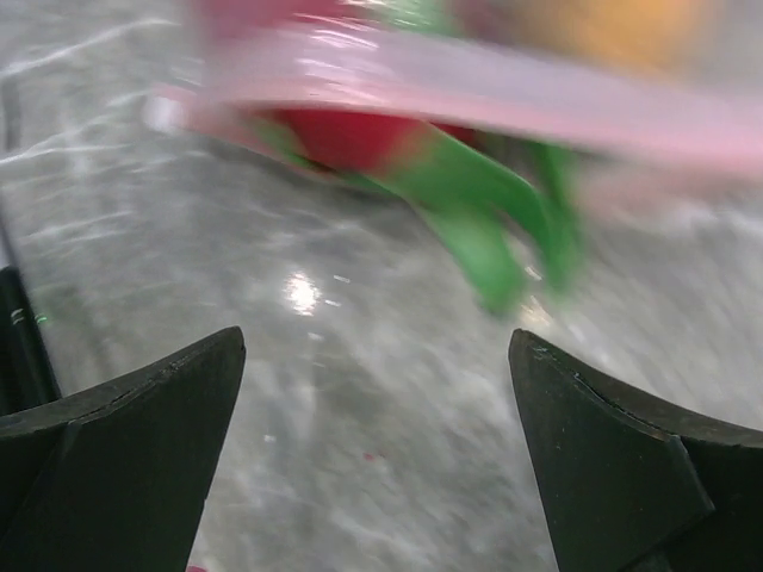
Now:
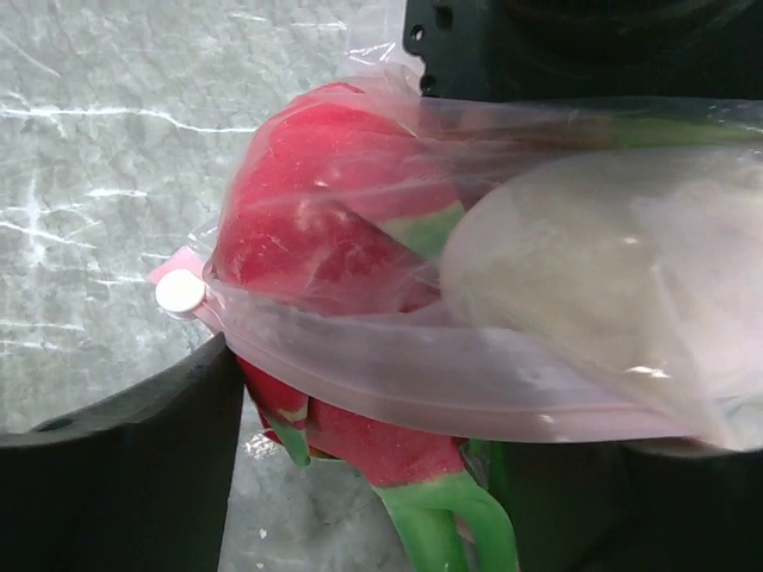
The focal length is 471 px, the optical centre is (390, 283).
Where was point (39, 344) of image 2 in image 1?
[102, 233]
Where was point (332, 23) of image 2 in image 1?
out of view
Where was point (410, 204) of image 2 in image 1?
out of view
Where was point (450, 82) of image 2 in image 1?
out of view
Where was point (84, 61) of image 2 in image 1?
[85, 0]
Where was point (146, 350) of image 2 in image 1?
[186, 213]
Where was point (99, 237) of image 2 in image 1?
[129, 135]
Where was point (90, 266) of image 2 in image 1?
[127, 160]
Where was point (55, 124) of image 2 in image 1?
[75, 58]
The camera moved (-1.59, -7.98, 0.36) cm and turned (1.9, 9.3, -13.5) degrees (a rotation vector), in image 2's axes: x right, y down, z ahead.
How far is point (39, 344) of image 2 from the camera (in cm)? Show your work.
Same point in image 1: (102, 233)
Lens distortion: small
Without the rotation = (102, 233) rotated by (-1.9, -9.3, 13.5) degrees = (8, 160)
Disparity in y = 160 - 344 = -184 px
Pixels from centre = 160 - 283 = -123 px
Depth = (focal length · move down - pixels from centre · move ahead) / disparity = (471 · (-7.98) - (-123) · 0.36) / (-184) = (-3758.58 - (-44.28)) / (-184) = -3714.3 / (-184) = 20.2 cm
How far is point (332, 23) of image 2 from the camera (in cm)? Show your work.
Same point in image 1: out of view, so can't triangulate
Depth ≈ 24.6 cm
